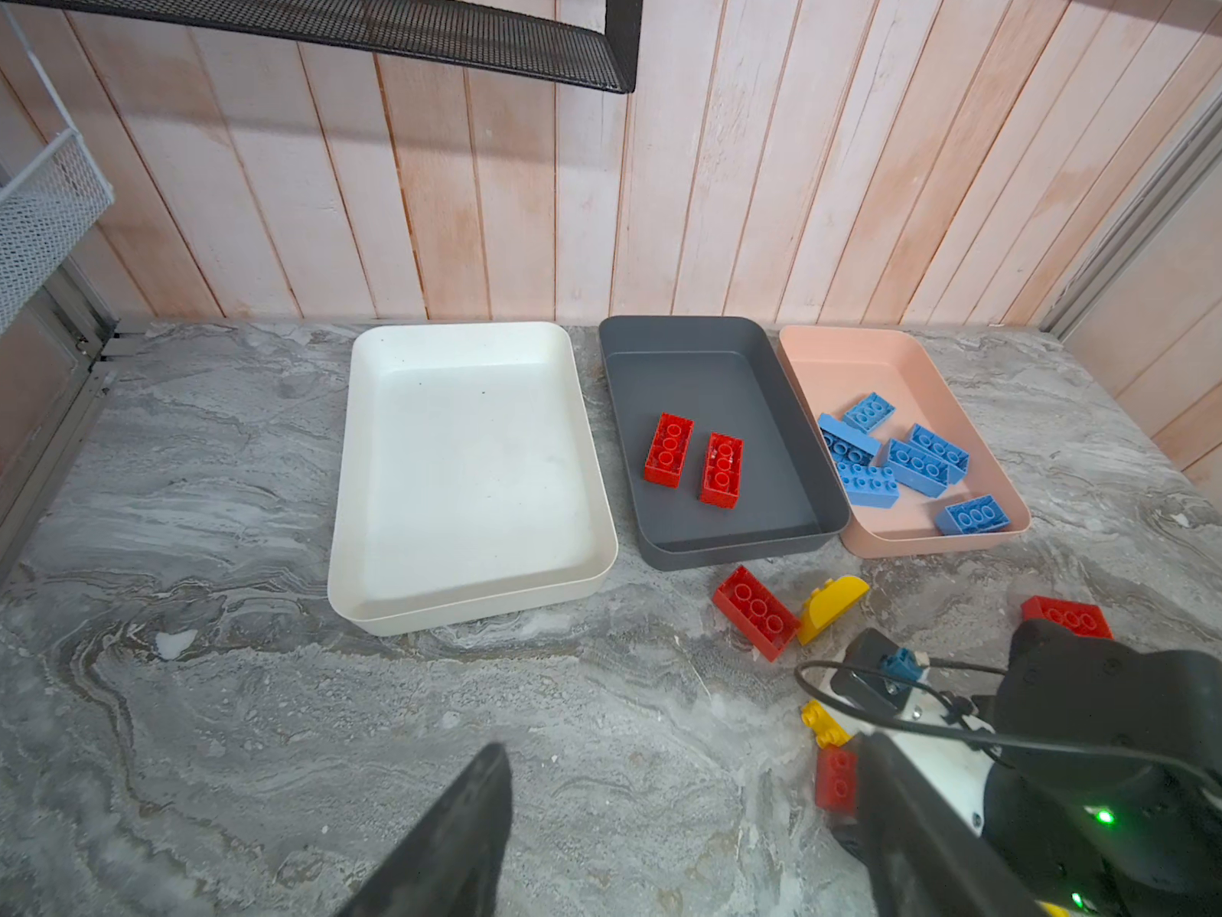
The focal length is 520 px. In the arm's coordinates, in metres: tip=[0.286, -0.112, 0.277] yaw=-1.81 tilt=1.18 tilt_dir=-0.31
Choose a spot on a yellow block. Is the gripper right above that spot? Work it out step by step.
Yellow block: pixel (829, 602)
Going straight down, the gripper lands at: (600, 893)
Error right in the image ≈ 0.158 m
Error up in the image ≈ 0.164 m
Image right, in the arm's axes = (cos(yaw), sin(yaw)) = (cos(-1.81), sin(-1.81)) = (-0.237, -0.972)
Image up, in the arm's axes = (-sin(yaw), cos(yaw)) = (0.972, -0.237)
Move = error right × image right + error up × image up = 0.158 × (-0.237, -0.972) + 0.164 × (0.972, -0.237) = (0.122, -0.192) m
Goal = tip + move = (0.286, -0.112) + (0.122, -0.192) = (0.408, -0.304) m
Length of the move = √(0.122² + (-0.192)²) = 0.227 m
Lined up (within 0.02 m)? 0.227 ≥ 0.02, so no
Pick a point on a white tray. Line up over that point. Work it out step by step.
White tray: pixel (477, 529)
Going straight down, the gripper lands at: (600, 893)
Error right in the image ≈ -0.117 m
Error up in the image ≈ 0.214 m
Image right, in the arm's axes = (cos(yaw), sin(yaw)) = (cos(-1.81), sin(-1.81)) = (-0.237, -0.972)
Image up, in the arm's axes = (-sin(yaw), cos(yaw)) = (0.972, -0.237)
Move = error right × image right + error up × image up = -0.117 × (-0.237, -0.972) + 0.214 × (0.972, -0.237) = (0.236, 0.063) m
Goal = tip + move = (0.286, -0.112) + (0.236, 0.063) = (0.522, -0.049) m
Length of the move = √(0.236² + 0.063²) = 0.244 m
Lined up before the move (within 0.02 m)? 0.244 ≥ 0.02, so no
